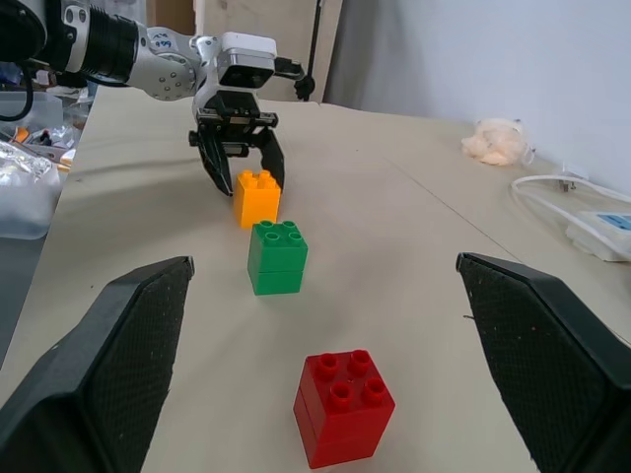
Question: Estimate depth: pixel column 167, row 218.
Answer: Approximately 32.9 cm

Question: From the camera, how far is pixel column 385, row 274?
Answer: Approximately 31.2 cm

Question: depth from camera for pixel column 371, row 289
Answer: Approximately 29.3 cm

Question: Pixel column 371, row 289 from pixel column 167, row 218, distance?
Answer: Approximately 18.0 cm

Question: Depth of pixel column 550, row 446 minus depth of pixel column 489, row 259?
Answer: Approximately -2.4 cm

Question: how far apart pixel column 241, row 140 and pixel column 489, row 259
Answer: Approximately 31.9 cm

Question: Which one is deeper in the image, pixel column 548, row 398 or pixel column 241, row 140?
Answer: Pixel column 241, row 140

